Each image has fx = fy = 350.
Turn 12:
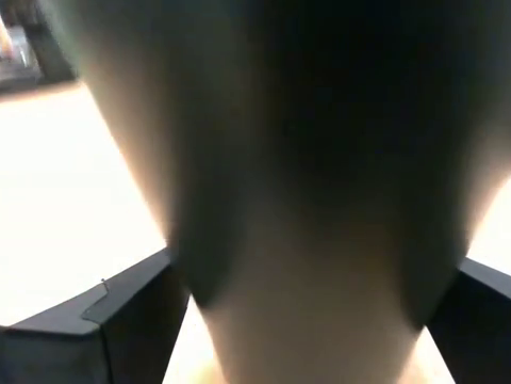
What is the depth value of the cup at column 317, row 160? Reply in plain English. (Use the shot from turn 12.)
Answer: The cup at column 317, row 160 sits 4.7 centimeters from the camera.
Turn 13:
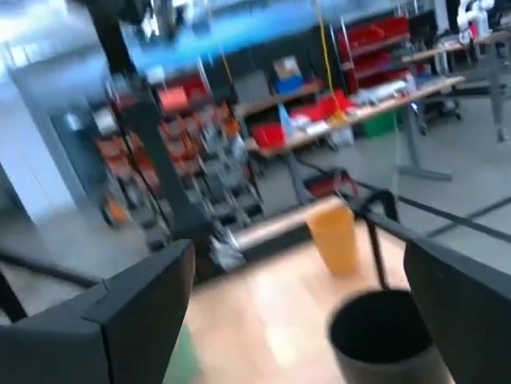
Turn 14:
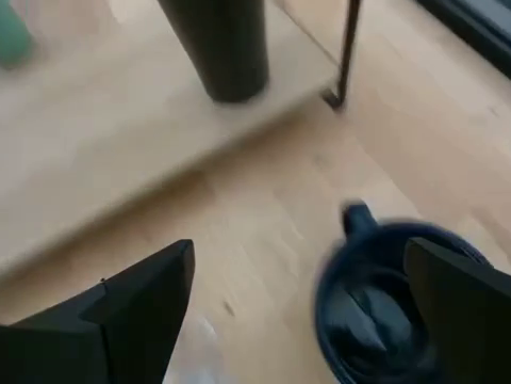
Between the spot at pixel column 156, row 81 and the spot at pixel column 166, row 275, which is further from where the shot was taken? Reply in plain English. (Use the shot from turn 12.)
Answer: Measured from the camera, the farther of the spot at pixel column 166, row 275 and the spot at pixel column 156, row 81 is the spot at pixel column 166, row 275.
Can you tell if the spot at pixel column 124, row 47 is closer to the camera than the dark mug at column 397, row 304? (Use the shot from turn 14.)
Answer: No.
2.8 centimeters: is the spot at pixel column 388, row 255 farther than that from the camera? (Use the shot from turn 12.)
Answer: Yes.
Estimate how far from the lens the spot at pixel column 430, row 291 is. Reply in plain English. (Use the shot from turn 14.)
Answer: The z-distance from the camera to the spot at pixel column 430, row 291 is 9.0 centimeters.
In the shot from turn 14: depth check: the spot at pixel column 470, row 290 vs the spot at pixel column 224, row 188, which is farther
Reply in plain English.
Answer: Of the spot at pixel column 470, row 290 and the spot at pixel column 224, row 188, the one sitting further away is the spot at pixel column 224, row 188.
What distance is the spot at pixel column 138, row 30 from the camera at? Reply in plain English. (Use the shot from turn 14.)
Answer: The z-distance from the camera to the spot at pixel column 138, row 30 is 35.8 centimeters.
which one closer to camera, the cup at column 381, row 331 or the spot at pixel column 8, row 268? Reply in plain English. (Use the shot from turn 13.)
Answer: In the comparison between the cup at column 381, row 331 and the spot at pixel column 8, row 268, the closer to the camera is the cup at column 381, row 331.
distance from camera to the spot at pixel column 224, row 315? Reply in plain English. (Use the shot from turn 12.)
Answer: The z-distance from the camera to the spot at pixel column 224, row 315 is 7.8 centimeters.
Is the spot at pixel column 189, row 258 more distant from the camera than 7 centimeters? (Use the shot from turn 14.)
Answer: Yes.
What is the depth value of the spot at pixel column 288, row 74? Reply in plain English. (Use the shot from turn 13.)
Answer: The spot at pixel column 288, row 74 sits 456.2 centimeters from the camera.
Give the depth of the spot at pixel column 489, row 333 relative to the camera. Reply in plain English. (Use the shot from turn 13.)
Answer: From where the picture was taken, the spot at pixel column 489, row 333 is about 6.9 centimeters away.
